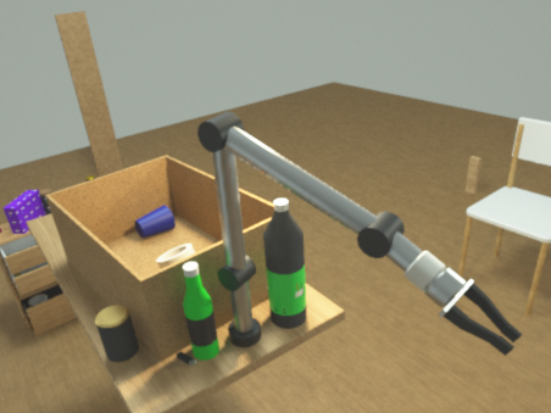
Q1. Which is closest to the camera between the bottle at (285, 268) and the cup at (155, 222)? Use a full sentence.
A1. Of the bottle at (285, 268) and the cup at (155, 222), the camera is closer to the bottle.

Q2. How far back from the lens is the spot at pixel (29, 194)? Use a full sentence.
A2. The spot at pixel (29, 194) appears at a camera distance of 8.0 feet.

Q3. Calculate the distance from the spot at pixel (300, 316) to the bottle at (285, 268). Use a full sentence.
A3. The spot at pixel (300, 316) and the bottle at (285, 268) are 0.5 feet apart.

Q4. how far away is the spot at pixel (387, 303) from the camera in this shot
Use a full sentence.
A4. Seen from the camera, the spot at pixel (387, 303) lies at a depth of 8.4 feet.

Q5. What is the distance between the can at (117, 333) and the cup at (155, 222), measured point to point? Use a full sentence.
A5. The cup at (155, 222) lies at a distance from the can at (117, 333) of about 1.8 feet.

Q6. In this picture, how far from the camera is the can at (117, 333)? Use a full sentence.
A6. The depth of the can at (117, 333) is 3.3 feet.

